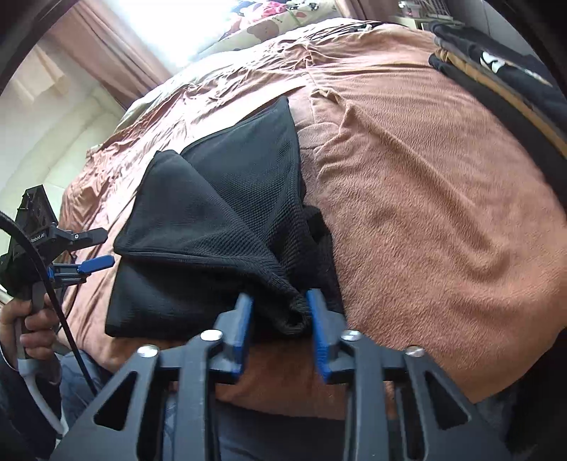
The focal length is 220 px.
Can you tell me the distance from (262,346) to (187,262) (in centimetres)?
8.3

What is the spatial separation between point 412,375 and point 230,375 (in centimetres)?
6.5

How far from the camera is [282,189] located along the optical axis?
0.185m

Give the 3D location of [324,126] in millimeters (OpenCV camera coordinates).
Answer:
(51, -135, 236)

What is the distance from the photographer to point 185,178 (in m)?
0.209

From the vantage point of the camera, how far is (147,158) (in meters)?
0.545

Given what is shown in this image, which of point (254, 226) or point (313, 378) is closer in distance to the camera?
point (313, 378)

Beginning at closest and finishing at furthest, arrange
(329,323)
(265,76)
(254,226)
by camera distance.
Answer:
(329,323)
(254,226)
(265,76)

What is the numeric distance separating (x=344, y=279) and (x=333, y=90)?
0.251 metres

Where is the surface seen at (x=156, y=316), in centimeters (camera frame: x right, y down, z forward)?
(-11.1, 6.7, 16.7)

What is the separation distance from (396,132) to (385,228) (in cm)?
11.0

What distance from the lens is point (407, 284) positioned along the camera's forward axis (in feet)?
0.401

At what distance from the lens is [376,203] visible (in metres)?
0.161

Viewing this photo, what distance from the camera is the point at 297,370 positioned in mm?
133

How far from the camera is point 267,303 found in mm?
131

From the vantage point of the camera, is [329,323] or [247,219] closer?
[329,323]

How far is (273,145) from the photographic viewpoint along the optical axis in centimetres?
23.5

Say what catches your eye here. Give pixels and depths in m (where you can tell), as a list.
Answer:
- patterned pillow (270, 21)
- black garment (212, 220): 0.173 m
